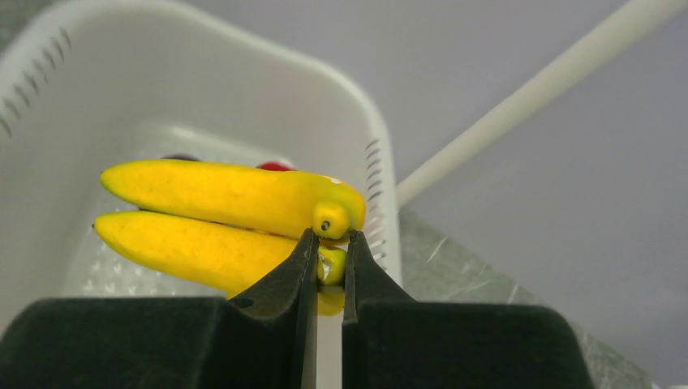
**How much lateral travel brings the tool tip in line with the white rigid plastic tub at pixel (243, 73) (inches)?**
left: 4 in

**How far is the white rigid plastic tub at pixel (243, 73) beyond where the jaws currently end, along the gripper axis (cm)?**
24 cm

